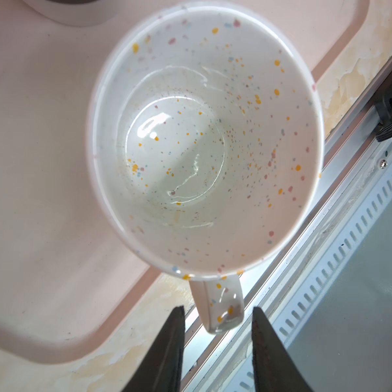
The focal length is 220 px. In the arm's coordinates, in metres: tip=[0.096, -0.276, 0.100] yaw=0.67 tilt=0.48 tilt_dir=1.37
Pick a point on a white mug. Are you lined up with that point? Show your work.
White mug: at (203, 135)
Spot straight below the gripper: (215, 319)
Gap right in the image ~ 0.017 m, ignoring height (the point only appears left of the landing spot because of the viewpoint)
Gap up in the image ~ 0.077 m
Image right, in the arm's axes = (cos(yaw), sin(yaw)) = (cos(0.67), sin(0.67)) = (0.784, 0.621)
Image up, in the arm's axes = (-sin(yaw), cos(yaw)) = (-0.621, 0.784)
Move = gap right * image right + gap up * image up = 0.017 * (0.784, 0.621) + 0.077 * (-0.621, 0.784) = (-0.034, 0.071) m
New position = tip + move = (0.096, -0.276) + (-0.034, 0.071) = (0.062, -0.205) m
Distance to move = sqrt((-0.034)**2 + 0.071**2) = 0.079 m
Lined up (within 0.02 m)? 0.079 >= 0.02, so no
